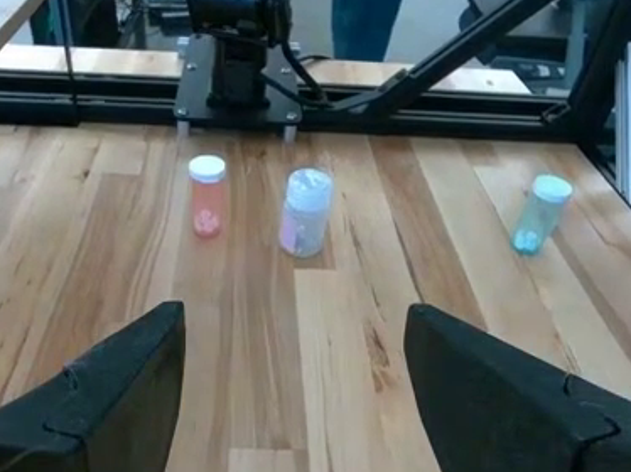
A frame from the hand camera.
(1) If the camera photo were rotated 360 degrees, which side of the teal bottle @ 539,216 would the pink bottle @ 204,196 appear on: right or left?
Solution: left
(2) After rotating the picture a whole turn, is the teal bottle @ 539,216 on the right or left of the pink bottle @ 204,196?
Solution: right
